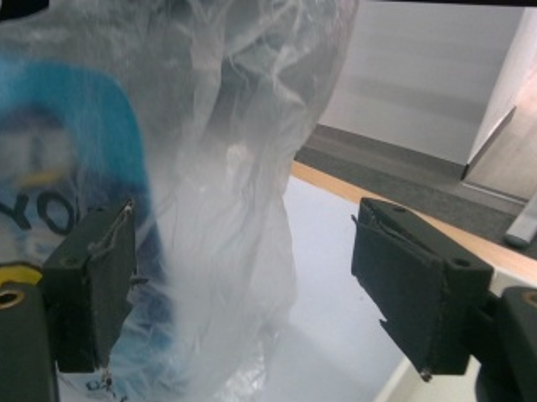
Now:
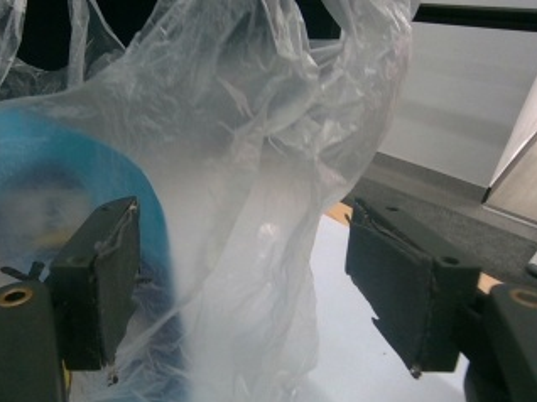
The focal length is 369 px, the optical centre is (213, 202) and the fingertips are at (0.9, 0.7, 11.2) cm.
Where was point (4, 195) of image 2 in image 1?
out of view
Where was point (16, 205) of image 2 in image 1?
[2, 145]
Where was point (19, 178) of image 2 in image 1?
[4, 114]
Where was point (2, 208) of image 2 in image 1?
out of view
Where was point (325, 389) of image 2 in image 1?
[306, 331]
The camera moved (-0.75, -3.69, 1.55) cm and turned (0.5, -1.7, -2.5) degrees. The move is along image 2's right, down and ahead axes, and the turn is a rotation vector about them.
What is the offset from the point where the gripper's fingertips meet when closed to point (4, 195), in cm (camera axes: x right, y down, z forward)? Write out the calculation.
Match in image 1: out of view, so can't triangulate
Depth by eye ≈ 17.6 cm
Right of the camera = (x − centre x) × depth ÷ focal length = (4 − 213) × 17.6 ÷ 369 = -10.0 cm
Down from the camera = (y − centre y) × depth ÷ focal length = (195 − 202) × 17.6 ÷ 369 = -0.3 cm
Offset = (right, down, depth) − fingertips = (-10.0, -0.3, 17.6) − (0.9, 0.7, 11.2) = (-10.9, -1.0, 6.4) cm
Would the fingertips close on that exact spot? no
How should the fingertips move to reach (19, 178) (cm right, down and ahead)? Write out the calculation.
Match in image 1: (4, 114)
Lens distortion: small
Without the rotation = (4, 114) rotated by (-0.5, 1.7, 2.5) degrees = (23, 110)
Disparity in y = 110 − 178 = -68 px
Pixels from centre = 110 − 202 = -92 px
Depth = (focal length × move down − pixels from centre × move ahead) ÷ disparity = (369 × (-3.69) − (-92) × 1.55) ÷ (-68) = (-1361.61 − (-142.6)) ÷ (-68) = -1219.01 ÷ (-68) = 17.9 cm
Right of the camera = (x − centre x) × depth ÷ focal length = (19 − 213) × 17.9 ÷ 369 = -9.4 cm
Down from the camera = (y − centre y) × depth ÷ focal length = (178 − 202) × 17.9 ÷ 369 = -1.2 cm
Offset = (right, down, depth) − fingertips = (-9.4, -1.2, 17.9) − (0.9, 0.7, 11.2) = (-10.3, -1.9, 6.7) cm
Would the fingertips close on that exact spot? no
